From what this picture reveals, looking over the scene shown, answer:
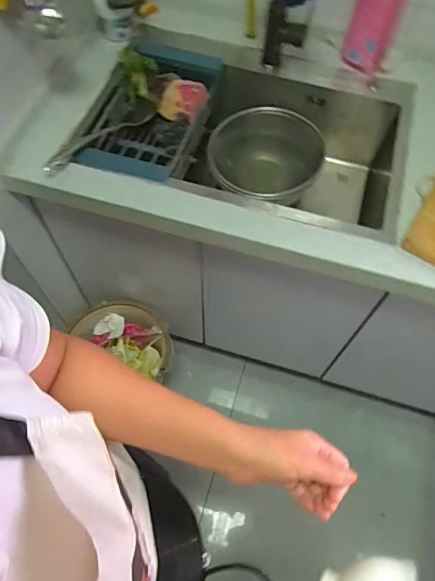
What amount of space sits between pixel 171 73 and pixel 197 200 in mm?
373

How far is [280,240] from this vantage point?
2.473 feet

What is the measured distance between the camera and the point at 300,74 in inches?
38.55

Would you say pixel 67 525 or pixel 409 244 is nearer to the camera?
pixel 67 525

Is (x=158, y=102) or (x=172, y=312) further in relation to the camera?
(x=172, y=312)

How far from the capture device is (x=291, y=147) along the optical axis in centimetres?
104.6

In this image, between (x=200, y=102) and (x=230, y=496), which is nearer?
(x=200, y=102)

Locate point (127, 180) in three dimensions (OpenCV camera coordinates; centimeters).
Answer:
(-16.7, -20.4, 81.2)

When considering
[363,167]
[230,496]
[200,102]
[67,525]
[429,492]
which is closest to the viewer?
[67,525]

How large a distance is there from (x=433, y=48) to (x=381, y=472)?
3.724 feet

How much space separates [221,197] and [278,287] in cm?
24.0

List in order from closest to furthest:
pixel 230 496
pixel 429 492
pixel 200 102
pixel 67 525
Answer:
1. pixel 67 525
2. pixel 200 102
3. pixel 429 492
4. pixel 230 496

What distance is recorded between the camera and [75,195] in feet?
2.575

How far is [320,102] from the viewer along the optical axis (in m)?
1.004

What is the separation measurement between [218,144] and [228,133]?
0.129 feet

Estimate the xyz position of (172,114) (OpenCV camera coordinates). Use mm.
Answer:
(-98, -382, 954)

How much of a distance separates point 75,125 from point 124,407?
73.6 centimetres

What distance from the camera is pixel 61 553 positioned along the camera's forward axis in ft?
0.803

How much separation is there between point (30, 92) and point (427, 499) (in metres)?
1.420

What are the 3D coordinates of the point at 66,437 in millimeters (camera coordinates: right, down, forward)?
(-99, 96, 282)

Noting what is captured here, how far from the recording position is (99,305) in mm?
1234

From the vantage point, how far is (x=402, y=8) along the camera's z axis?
0.906 meters

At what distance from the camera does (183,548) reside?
17.54 inches
